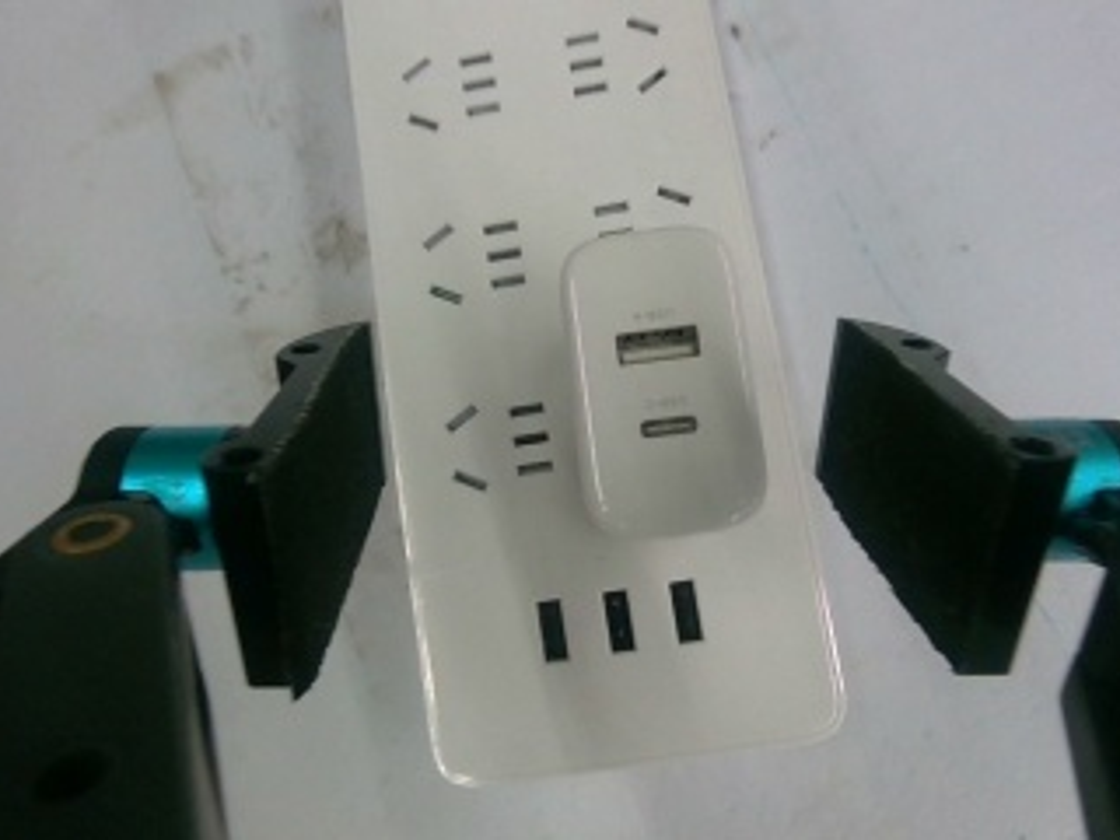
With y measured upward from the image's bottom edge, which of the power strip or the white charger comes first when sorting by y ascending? the white charger
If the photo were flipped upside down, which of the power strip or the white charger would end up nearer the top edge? the white charger
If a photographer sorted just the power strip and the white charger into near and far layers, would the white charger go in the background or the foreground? the foreground
